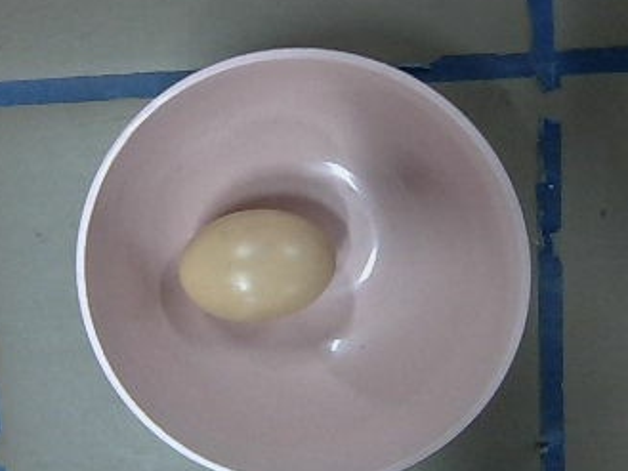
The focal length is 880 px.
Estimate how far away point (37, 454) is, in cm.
37.5
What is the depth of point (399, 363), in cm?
33.1
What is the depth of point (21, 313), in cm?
36.3
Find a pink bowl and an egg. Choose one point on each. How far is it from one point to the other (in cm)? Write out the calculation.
Pink bowl: at (336, 393), depth ~ 33.4 cm
Egg: at (256, 264), depth ~ 31.9 cm
Gap across the image ~ 5.8 cm
Depth gap = 33.4 - 31.9 = 1.5 cm
Distance = sqrt(gap across the image**2 + depth gap**2) = sqrt(5.8**2 + 1.5**2) = 6.0 cm
